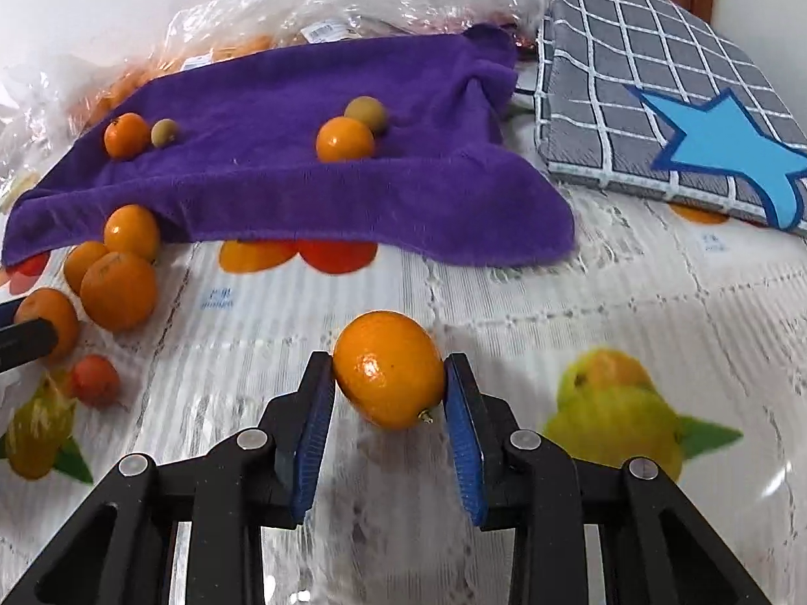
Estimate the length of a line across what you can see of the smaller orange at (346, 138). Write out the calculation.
Real size ≈ 3.0 cm
Edges: (316, 142), (372, 135)
Size in pixels = √((372 - 316)² + (142 - 135)²) = 56 px
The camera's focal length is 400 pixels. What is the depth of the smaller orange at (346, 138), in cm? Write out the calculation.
Distance from the camera = focal length · real size / size in pixels = 400 · 3.0 / 56 = 21.4 cm
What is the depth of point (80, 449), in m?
0.119
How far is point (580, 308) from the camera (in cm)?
14.5
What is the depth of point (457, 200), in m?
0.154
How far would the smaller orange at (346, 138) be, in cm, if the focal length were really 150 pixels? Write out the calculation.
Distance from the camera = focal length · real size / size in pixels = 150 · 3.0 / 56 = 8.0 cm
